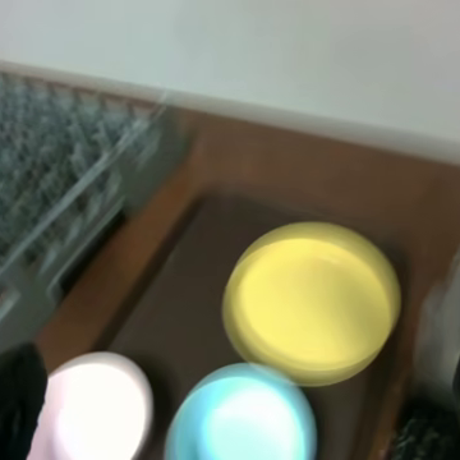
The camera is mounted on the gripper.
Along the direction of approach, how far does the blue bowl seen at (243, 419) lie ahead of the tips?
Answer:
21.8cm
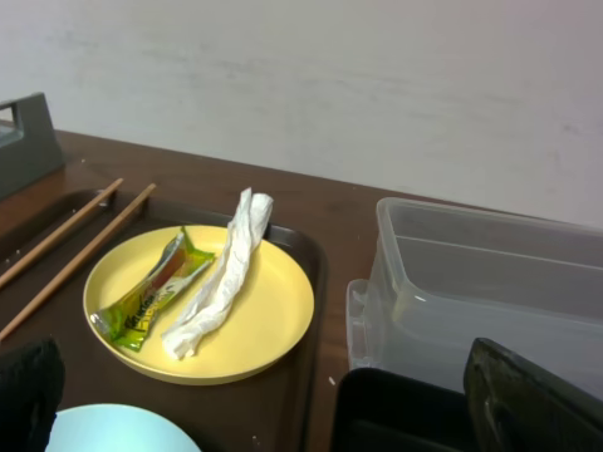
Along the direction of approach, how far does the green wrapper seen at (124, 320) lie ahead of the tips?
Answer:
17.0cm
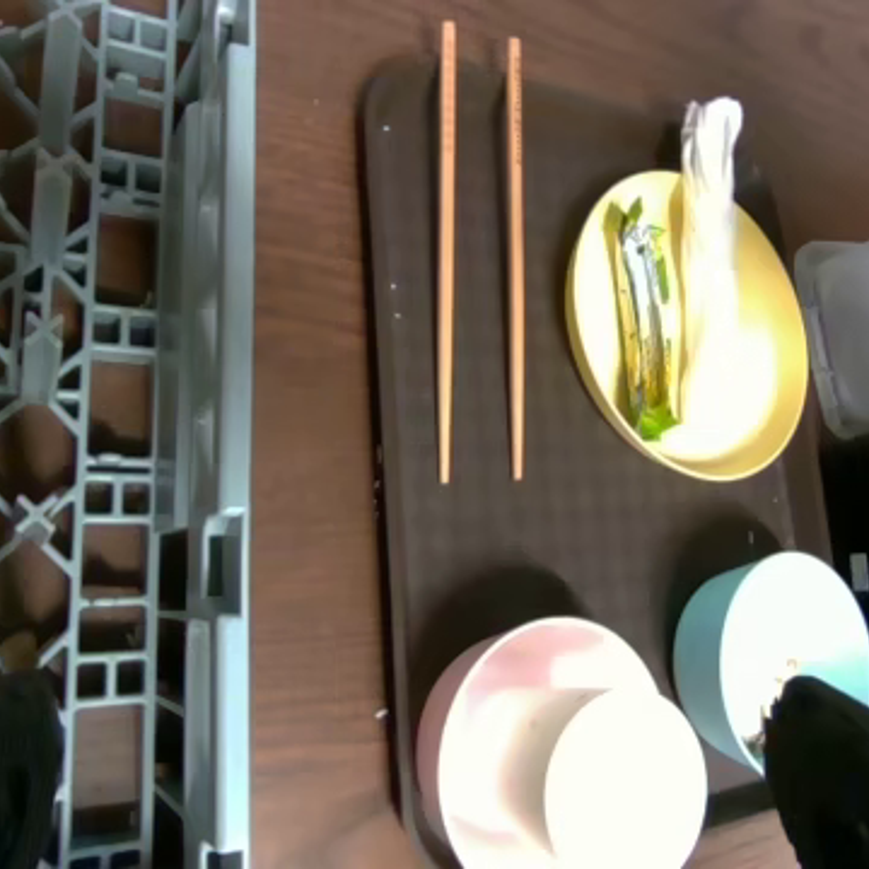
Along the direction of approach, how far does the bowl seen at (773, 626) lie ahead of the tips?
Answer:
26.9cm
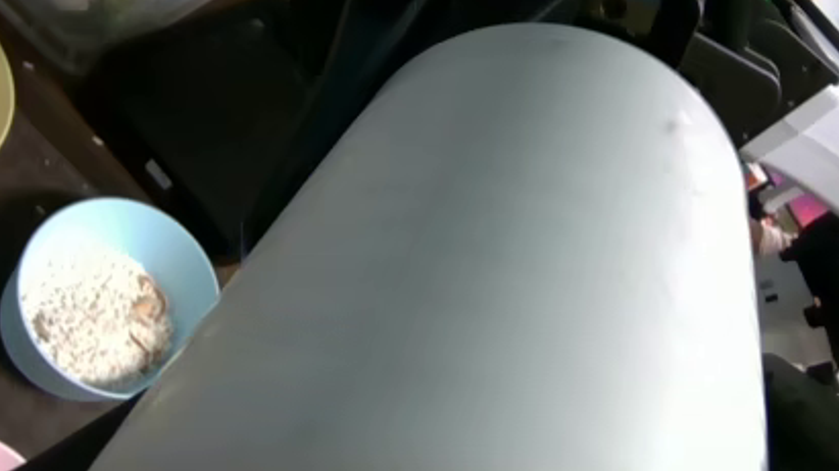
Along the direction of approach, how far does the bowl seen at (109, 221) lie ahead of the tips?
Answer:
26.7cm
